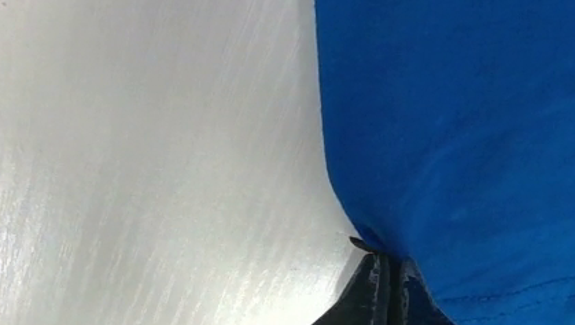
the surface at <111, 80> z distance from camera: 13.0 cm
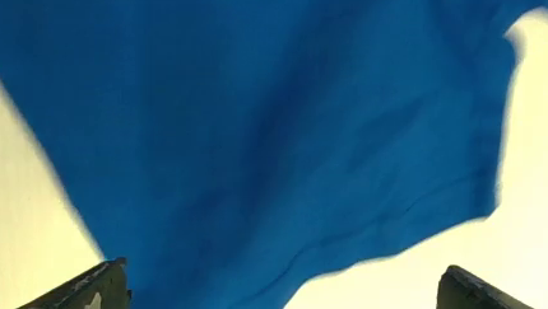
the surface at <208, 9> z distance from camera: 18.6 cm
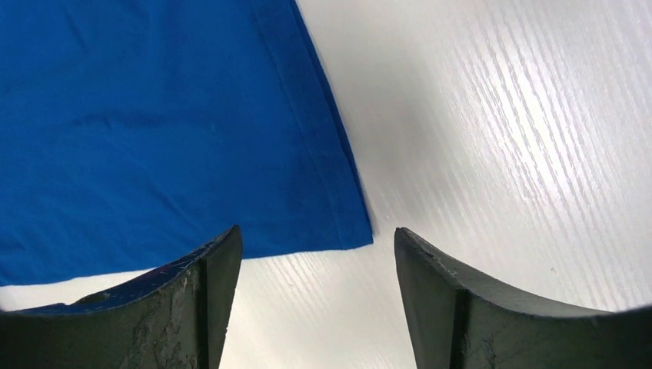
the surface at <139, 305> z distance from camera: 6.6 cm
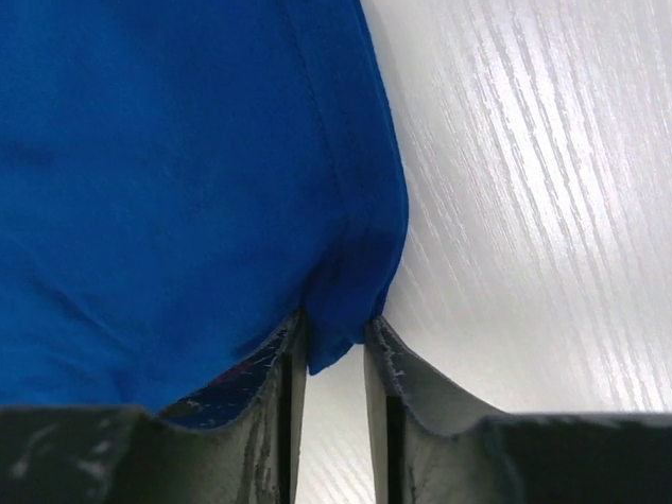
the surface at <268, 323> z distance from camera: 15.0 cm
